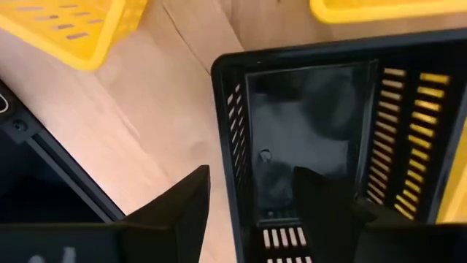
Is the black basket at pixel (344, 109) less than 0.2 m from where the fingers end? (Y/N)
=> Y
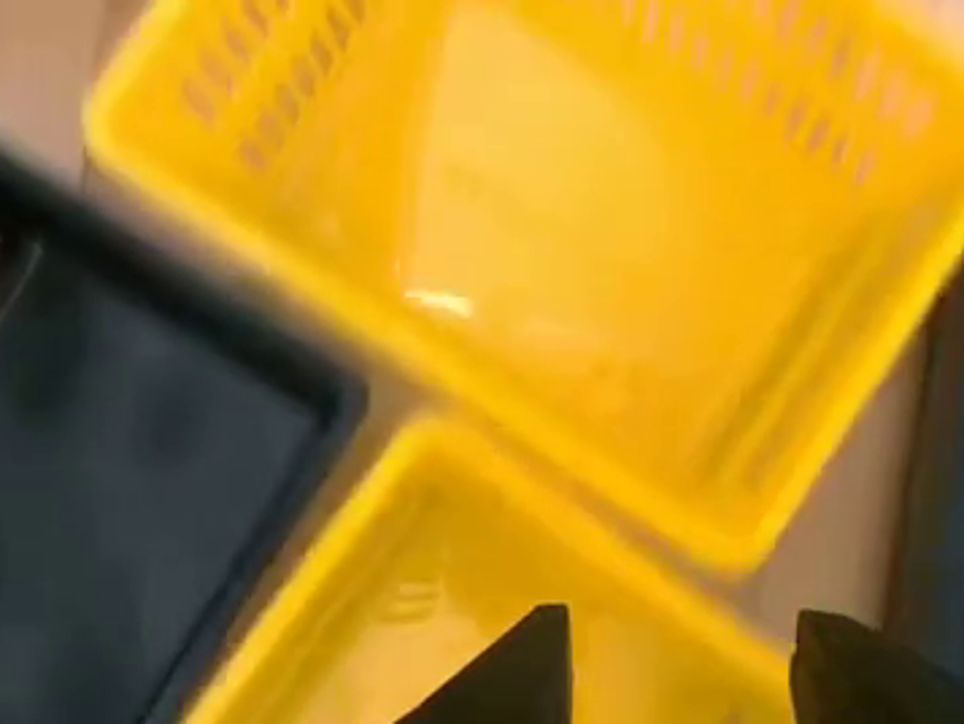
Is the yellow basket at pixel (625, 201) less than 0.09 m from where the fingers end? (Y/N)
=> N
